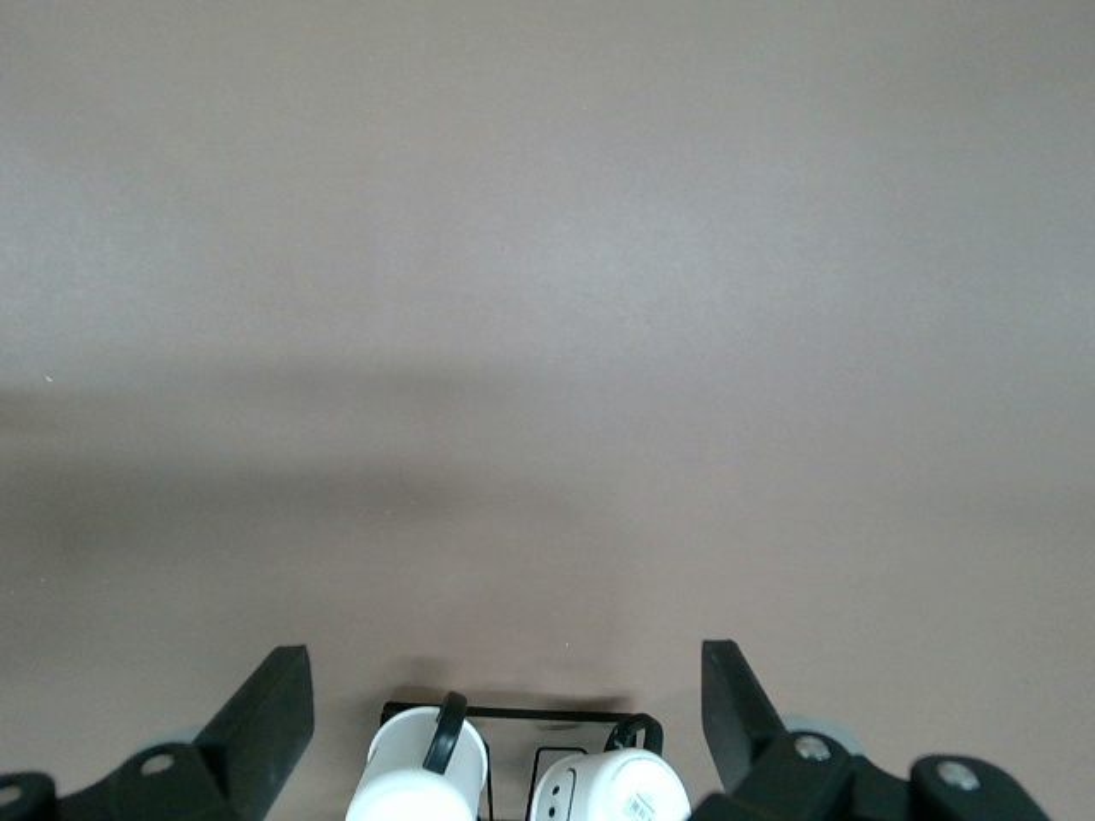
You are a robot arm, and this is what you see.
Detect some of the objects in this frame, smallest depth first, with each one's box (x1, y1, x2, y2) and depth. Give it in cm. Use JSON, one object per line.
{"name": "white mug", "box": [346, 693, 488, 821], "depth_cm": 45.3}
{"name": "white mug", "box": [530, 715, 691, 821], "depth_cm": 45.5}
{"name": "black wire rack", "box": [382, 701, 633, 821], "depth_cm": 58.9}

